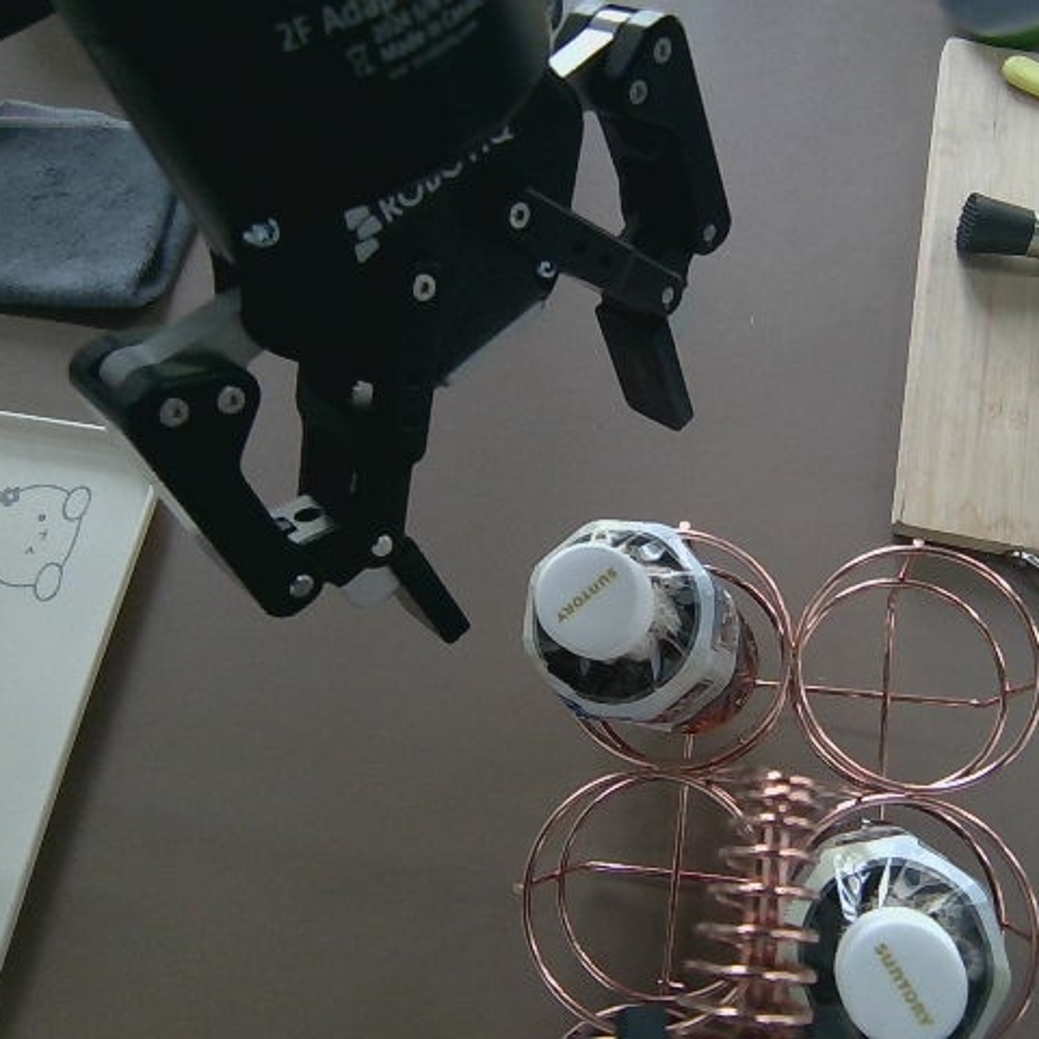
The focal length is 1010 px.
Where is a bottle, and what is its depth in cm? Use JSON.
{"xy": [635, 637], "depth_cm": 30.1}
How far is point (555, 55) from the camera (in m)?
0.209
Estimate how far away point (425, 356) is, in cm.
20.1
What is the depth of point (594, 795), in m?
0.471
